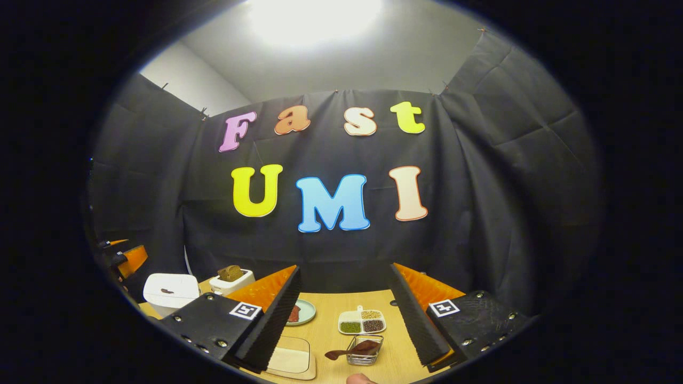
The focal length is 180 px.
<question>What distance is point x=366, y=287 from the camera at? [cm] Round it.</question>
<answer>73cm.</answer>
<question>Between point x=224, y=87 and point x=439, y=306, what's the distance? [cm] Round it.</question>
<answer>321cm.</answer>
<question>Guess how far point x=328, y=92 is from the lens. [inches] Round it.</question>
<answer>40in.</answer>
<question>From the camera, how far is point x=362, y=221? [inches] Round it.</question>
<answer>31in.</answer>
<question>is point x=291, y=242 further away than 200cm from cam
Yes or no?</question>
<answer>No.</answer>
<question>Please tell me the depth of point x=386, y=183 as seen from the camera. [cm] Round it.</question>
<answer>83cm.</answer>
